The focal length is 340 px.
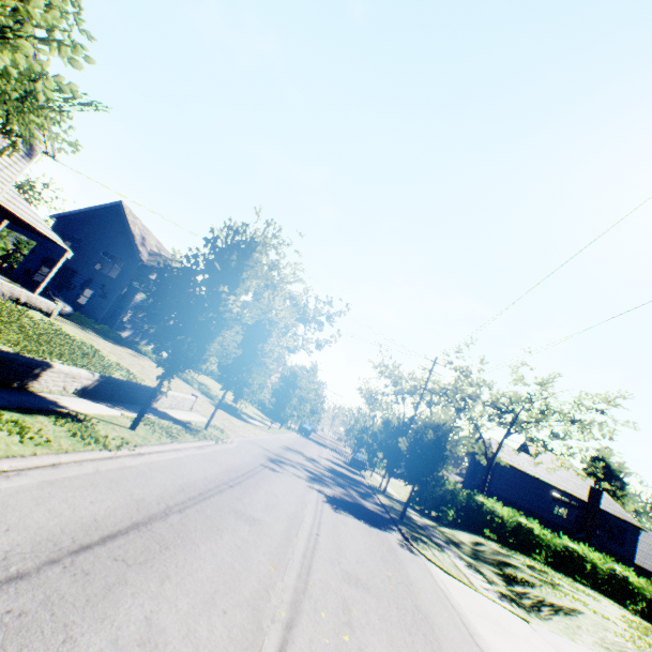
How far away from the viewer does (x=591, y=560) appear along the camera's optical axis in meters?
28.1

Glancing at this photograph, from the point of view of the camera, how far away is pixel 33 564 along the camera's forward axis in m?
3.67

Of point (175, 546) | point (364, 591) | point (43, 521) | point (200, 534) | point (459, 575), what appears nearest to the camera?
point (43, 521)

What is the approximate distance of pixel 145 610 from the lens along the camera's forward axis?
3.81 meters

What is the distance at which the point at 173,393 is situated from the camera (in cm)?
1659

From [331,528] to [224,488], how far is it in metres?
3.67

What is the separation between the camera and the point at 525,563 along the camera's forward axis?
22247 millimetres

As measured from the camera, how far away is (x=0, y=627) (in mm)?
2872

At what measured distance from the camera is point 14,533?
3.96 m

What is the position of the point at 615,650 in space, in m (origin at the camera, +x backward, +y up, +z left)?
(-11.97, -10.99, -9.80)

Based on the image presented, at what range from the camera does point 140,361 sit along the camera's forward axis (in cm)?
2564

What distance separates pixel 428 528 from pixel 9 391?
837 inches

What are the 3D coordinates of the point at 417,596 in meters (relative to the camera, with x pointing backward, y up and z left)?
(-8.49, -6.56, -2.20)

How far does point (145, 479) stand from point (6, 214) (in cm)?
2026

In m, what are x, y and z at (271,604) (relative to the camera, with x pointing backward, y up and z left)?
(-5.13, -4.09, 0.81)

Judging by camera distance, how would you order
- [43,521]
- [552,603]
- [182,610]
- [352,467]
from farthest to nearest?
[352,467]
[552,603]
[43,521]
[182,610]

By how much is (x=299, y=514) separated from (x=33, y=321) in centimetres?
1683

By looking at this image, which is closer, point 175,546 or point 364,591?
point 175,546

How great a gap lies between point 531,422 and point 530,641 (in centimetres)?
2231

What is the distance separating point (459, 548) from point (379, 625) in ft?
54.8

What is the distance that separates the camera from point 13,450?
5.48 m

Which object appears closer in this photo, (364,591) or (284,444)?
(364,591)

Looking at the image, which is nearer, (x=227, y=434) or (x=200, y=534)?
(x=200, y=534)
